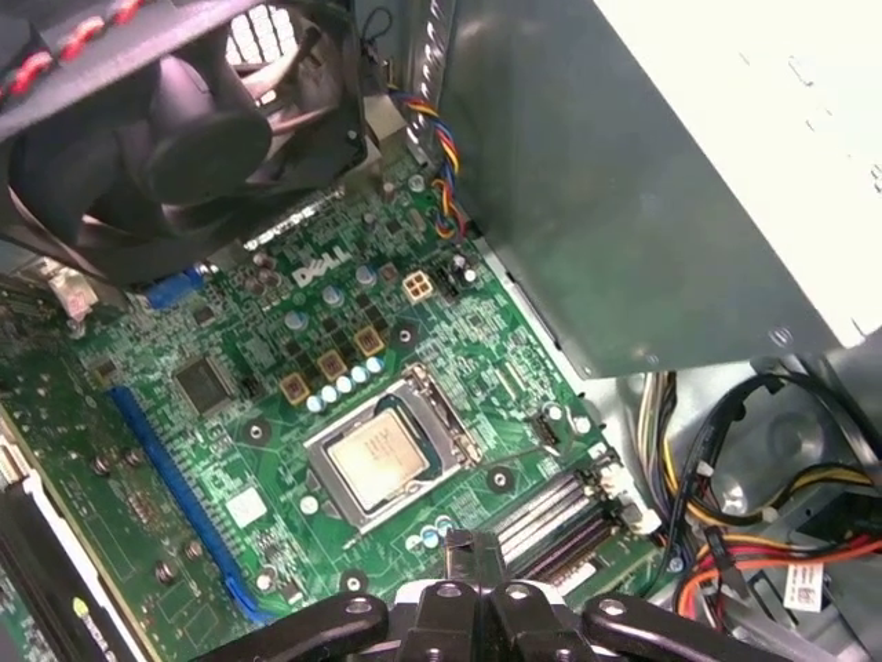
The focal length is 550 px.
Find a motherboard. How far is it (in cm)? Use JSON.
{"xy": [255, 448], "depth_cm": 23.0}
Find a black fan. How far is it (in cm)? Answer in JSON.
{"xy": [155, 171], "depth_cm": 13.3}
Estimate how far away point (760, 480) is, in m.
0.26
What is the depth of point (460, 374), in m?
0.24
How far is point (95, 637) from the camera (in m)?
0.15
